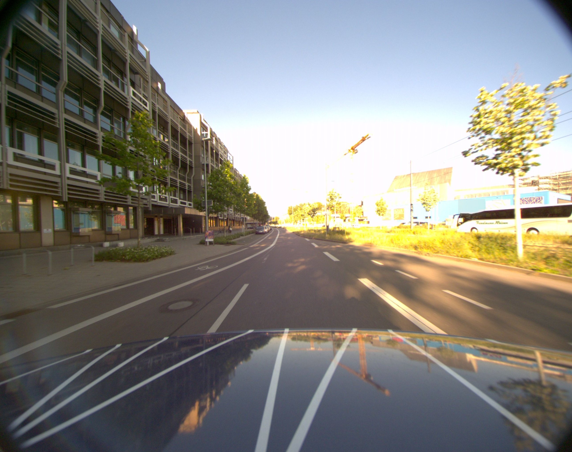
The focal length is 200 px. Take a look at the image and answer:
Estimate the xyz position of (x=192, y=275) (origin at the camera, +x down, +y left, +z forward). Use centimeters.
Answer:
(176, 353, 747)

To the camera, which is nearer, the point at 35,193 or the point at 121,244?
the point at 35,193

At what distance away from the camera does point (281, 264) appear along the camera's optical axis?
8.99 metres

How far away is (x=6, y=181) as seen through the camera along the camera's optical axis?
9657mm

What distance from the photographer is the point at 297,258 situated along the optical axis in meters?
10.2

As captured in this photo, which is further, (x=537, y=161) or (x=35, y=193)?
(x=35, y=193)

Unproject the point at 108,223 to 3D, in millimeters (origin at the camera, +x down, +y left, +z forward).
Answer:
(-412, 14560, 16400)

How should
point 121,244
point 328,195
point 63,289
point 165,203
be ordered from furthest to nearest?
point 165,203 → point 328,195 → point 121,244 → point 63,289

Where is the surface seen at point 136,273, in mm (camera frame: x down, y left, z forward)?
(1752, 5795, 7750)

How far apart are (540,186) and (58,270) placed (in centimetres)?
12917

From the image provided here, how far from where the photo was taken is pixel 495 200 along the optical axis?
5378 centimetres

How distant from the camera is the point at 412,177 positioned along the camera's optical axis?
2734cm

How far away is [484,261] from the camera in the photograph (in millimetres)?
6936

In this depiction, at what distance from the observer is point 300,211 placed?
55259mm

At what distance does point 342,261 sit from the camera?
903 cm

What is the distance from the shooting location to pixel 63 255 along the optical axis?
37.9ft

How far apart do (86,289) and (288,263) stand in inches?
265

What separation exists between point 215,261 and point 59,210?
15365 millimetres

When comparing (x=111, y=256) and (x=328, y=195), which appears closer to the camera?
(x=111, y=256)

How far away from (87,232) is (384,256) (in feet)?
65.0

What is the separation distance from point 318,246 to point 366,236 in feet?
16.9

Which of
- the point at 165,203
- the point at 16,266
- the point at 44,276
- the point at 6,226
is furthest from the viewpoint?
the point at 165,203

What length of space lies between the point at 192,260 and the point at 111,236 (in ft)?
37.2
